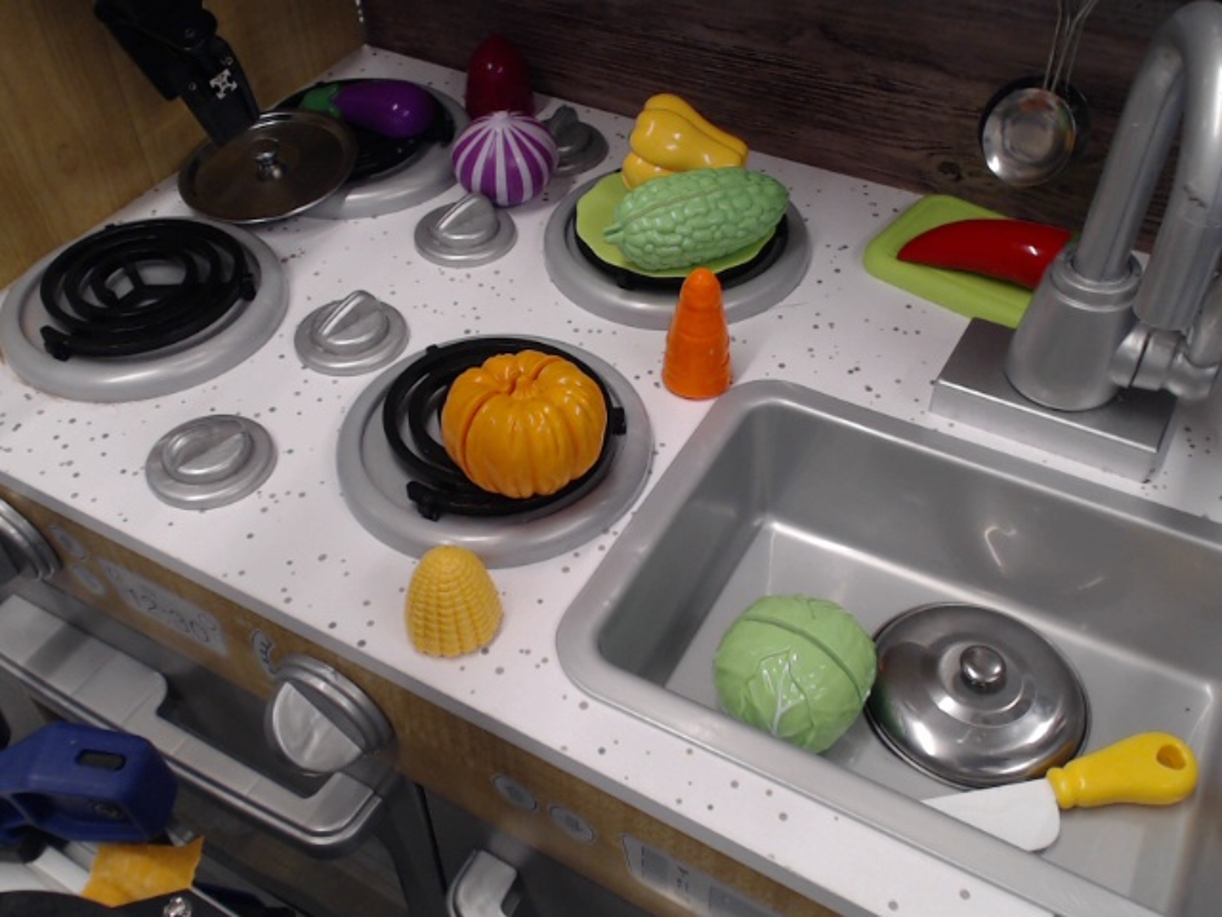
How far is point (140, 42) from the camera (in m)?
0.56
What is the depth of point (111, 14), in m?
0.55
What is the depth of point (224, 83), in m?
0.52
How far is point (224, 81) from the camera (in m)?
0.51
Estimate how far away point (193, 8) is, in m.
0.51
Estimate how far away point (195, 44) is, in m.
0.50
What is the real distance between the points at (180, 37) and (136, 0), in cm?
2.6
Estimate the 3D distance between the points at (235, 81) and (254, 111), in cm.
3.8
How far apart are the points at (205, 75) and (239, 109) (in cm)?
3.4
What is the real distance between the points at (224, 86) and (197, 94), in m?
0.01
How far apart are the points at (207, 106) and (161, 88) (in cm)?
7.3
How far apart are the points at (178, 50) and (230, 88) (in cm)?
3.3
